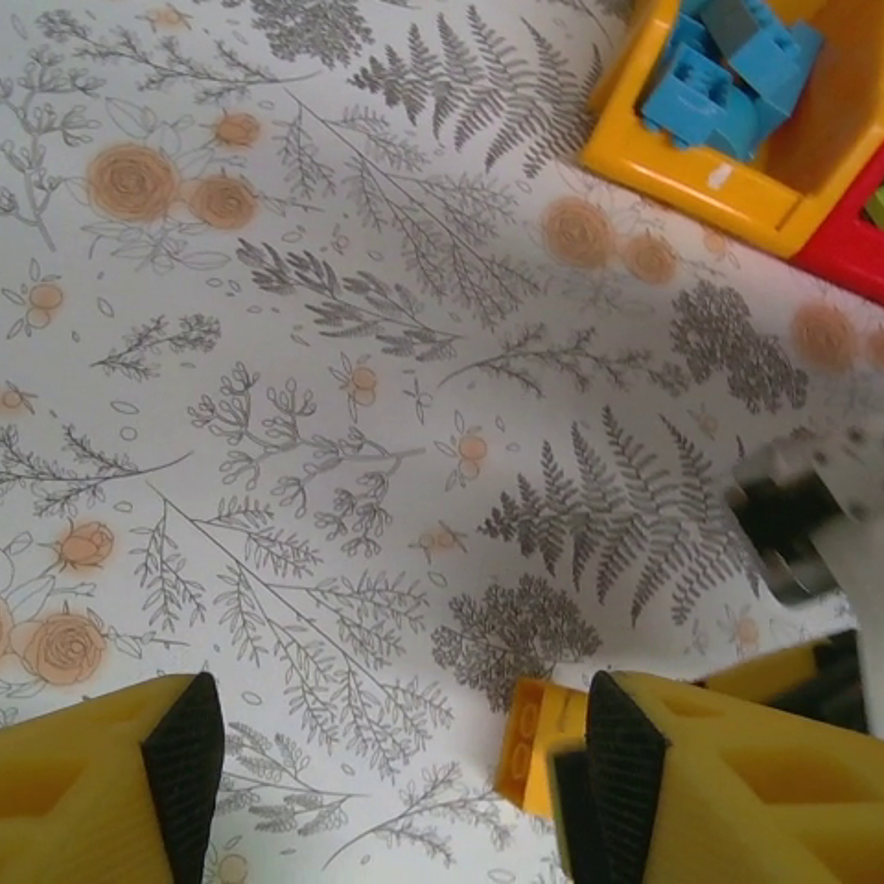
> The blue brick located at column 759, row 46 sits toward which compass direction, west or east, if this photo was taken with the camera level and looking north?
East
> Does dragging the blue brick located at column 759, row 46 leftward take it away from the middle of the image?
No
